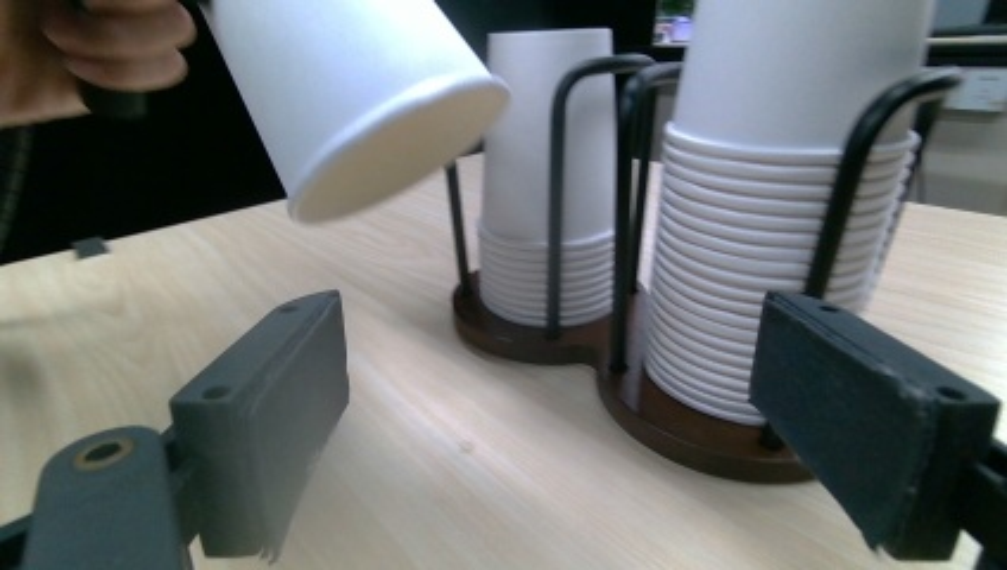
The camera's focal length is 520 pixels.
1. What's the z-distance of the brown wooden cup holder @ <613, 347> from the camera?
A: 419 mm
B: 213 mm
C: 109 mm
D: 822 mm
B: 213 mm
